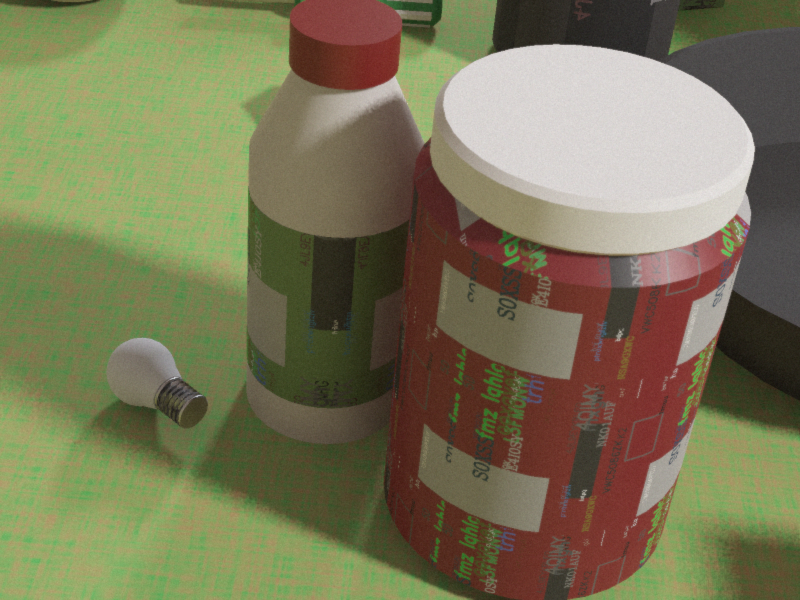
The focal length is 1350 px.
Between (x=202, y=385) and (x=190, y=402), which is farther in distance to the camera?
(x=202, y=385)

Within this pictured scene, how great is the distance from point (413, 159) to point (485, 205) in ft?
0.23

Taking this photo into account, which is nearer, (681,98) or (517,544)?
(681,98)

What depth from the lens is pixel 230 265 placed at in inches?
19.26

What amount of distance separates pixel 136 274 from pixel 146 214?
0.124ft

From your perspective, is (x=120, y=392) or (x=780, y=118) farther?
(x=780, y=118)

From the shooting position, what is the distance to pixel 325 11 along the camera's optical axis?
1.188ft

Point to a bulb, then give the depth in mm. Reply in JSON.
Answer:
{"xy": [154, 381], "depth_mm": 412}

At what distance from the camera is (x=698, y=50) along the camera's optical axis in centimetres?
55.8

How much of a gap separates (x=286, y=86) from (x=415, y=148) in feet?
0.13

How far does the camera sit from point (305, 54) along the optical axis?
354 millimetres

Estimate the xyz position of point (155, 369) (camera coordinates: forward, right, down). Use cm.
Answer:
(41.4, -7.5, 2.1)

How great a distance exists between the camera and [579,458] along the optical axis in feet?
1.10

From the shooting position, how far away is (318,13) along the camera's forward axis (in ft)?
1.18

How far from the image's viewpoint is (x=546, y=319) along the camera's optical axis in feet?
1.02

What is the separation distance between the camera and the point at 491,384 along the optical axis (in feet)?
1.07

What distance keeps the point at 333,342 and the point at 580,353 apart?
0.330ft

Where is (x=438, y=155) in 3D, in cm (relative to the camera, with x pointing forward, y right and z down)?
(31.9, 0.9, -3.4)

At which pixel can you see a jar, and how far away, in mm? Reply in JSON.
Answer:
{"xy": [560, 314], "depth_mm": 309}
